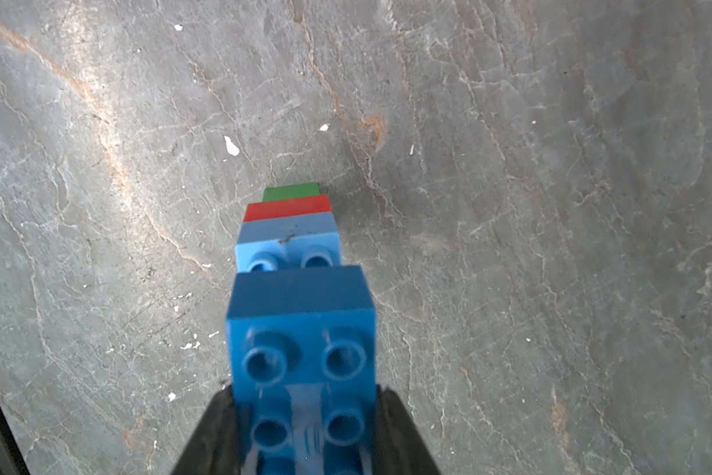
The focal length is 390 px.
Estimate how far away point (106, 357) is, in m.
0.255
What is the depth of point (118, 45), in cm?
20.8
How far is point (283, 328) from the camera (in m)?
0.082
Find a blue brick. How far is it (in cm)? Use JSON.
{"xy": [287, 241], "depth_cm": 11.7}
